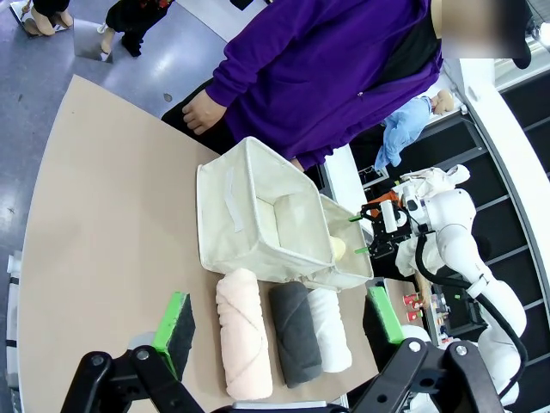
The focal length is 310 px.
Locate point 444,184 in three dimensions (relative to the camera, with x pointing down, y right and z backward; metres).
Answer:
(-0.275, 1.724, -2.835)

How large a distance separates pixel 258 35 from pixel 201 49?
2.283 metres

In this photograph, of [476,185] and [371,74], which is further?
[476,185]

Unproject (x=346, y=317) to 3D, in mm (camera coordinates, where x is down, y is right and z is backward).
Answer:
(342, 232, -948)

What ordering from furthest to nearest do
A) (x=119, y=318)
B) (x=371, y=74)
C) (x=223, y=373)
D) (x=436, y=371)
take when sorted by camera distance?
(x=371, y=74), (x=223, y=373), (x=119, y=318), (x=436, y=371)

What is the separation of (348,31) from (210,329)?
0.593m

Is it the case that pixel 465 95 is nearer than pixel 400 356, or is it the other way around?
pixel 400 356

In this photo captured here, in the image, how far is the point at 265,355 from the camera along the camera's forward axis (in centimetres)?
46.3

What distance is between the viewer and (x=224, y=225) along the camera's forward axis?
0.526 meters

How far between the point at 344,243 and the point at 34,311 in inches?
34.32

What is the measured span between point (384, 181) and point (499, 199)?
1782mm

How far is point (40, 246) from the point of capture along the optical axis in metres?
0.299

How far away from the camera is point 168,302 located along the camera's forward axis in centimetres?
43.3

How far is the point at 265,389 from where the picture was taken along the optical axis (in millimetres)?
432

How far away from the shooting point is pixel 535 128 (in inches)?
130.36

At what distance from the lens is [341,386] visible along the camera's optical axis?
75.8 cm

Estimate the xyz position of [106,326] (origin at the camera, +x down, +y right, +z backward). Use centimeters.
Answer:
(14.4, -21.1, -33.5)

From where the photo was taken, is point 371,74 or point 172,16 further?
point 172,16

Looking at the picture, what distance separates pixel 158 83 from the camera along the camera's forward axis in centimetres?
182.6

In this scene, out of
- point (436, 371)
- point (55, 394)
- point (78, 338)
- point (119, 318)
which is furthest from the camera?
point (119, 318)

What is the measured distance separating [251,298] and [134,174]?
0.278 metres

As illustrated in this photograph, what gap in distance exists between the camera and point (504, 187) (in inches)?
142.69

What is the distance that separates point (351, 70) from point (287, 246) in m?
0.430
